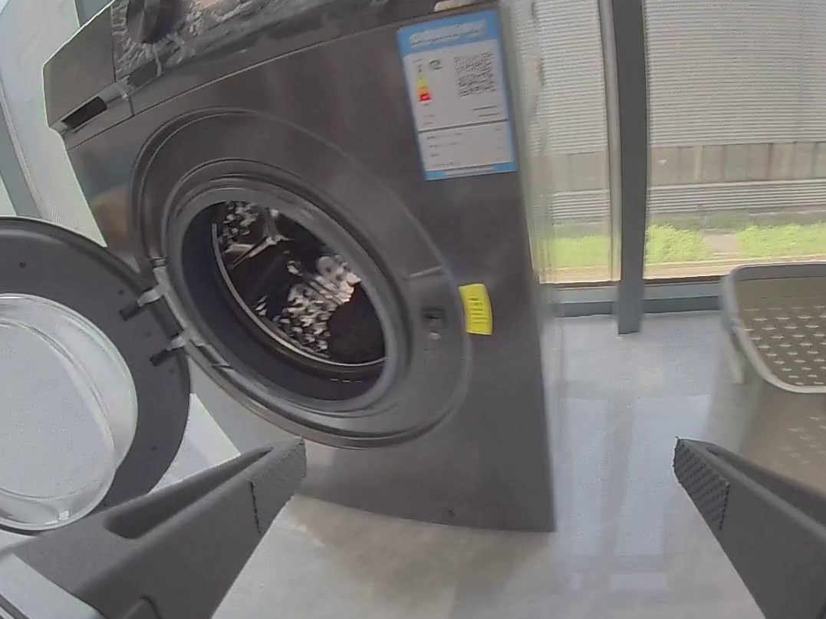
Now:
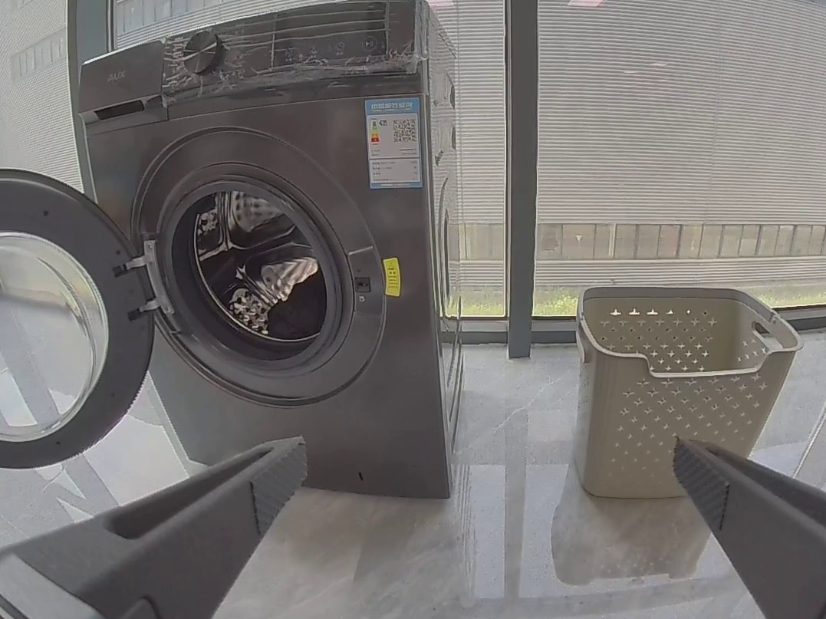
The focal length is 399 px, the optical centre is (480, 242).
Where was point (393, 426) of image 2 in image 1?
[489, 470]
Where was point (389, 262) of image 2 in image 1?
[470, 290]
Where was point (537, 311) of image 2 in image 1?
[647, 272]
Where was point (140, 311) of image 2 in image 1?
[167, 351]
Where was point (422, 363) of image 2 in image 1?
[526, 411]
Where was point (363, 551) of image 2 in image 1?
[457, 595]
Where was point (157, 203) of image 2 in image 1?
[155, 223]
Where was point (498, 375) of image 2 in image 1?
[606, 357]
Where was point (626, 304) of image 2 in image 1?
[779, 289]
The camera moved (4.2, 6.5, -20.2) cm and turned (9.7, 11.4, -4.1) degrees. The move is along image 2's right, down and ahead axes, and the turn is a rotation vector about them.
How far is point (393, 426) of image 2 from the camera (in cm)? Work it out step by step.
Same point in image 1: (489, 470)
Lens distortion: too large to triangulate
Depth ≈ 60.7 cm
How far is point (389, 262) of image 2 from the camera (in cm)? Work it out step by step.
Same point in image 1: (470, 290)
Lens distortion: small
Without the rotation = (470, 290) rotated by (-9.7, -11.4, 4.1) degrees = (381, 359)
Disparity in y = 359 − 262 = 97 px
Pixels from centre = 359 − 242 = 117 px
Depth = (focal length × move down − pixels from centre × move ahead) / disparity = (399 × 6.5 − 117 × (-20.2)) / 97 = (2593.5 − (-2363.4)) / 97 = 4956.9 / 97 = 51.1 cm
